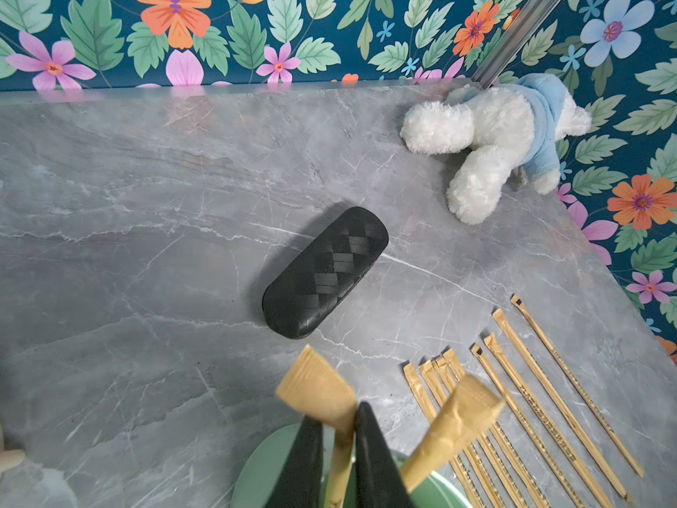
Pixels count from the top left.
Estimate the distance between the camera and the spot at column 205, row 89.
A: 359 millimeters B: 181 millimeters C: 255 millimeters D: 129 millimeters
A
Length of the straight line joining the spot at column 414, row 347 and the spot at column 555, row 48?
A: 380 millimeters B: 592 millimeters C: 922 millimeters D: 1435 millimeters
B
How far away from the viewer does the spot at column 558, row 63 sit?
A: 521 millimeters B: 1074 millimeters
A
